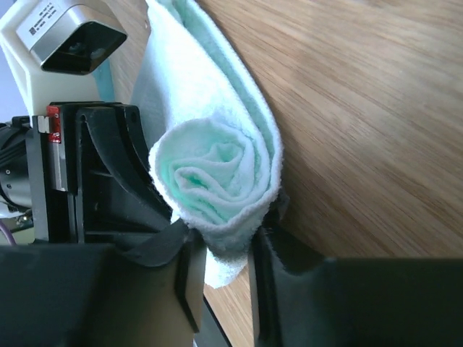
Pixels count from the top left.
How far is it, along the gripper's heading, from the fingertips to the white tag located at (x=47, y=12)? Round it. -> 3 inches.
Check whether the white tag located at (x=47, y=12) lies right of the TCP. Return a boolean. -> False
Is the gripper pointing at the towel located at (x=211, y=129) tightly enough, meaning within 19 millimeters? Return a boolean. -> False
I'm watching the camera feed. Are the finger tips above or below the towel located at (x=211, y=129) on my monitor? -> Below.
